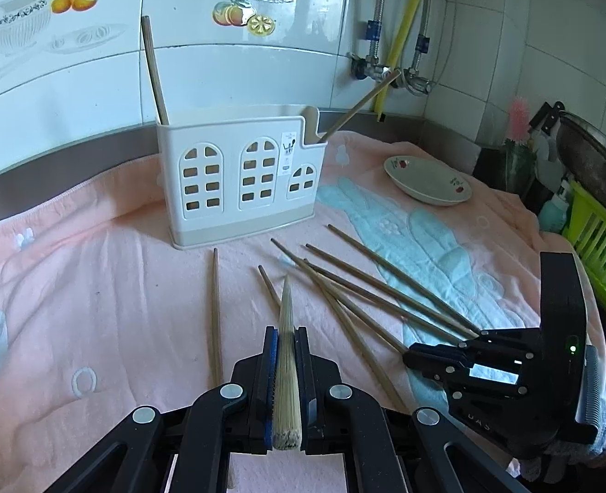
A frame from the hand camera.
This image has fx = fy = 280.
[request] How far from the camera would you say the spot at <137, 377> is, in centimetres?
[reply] around 17.5 cm
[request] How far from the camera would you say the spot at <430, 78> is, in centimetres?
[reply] around 57.9 cm
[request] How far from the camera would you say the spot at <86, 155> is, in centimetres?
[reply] around 27.3 cm
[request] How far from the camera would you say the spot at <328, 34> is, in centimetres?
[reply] around 38.7 cm
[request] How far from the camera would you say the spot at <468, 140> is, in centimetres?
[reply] around 55.3 cm
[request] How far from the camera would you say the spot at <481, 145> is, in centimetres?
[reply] around 55.0 cm
